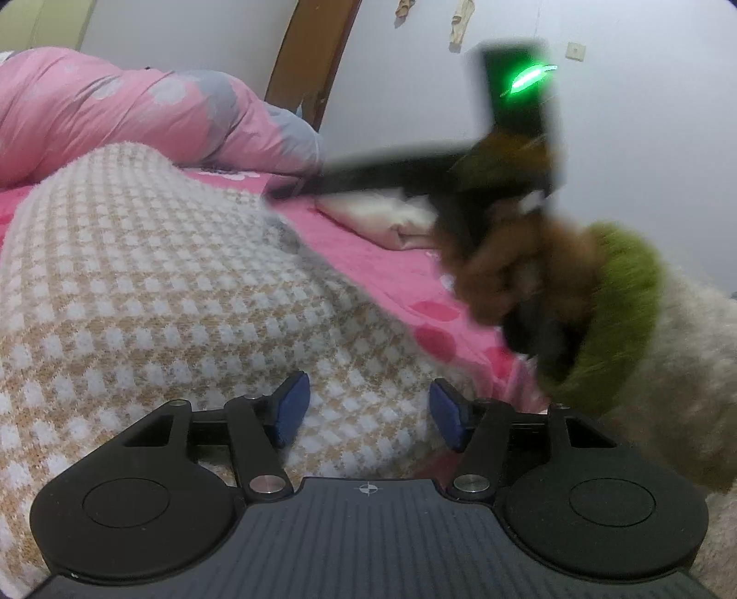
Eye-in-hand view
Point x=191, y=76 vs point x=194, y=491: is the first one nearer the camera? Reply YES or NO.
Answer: NO
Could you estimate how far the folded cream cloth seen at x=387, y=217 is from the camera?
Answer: Somewhere near 0.539 meters.
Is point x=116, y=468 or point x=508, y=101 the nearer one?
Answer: Point x=116, y=468, by the look of it.
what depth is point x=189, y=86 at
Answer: It's 0.593 meters away.
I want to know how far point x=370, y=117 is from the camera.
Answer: Point x=370, y=117 sits about 1.694 meters away.
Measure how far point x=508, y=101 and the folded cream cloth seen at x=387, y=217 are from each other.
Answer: The distance is about 0.409 meters.
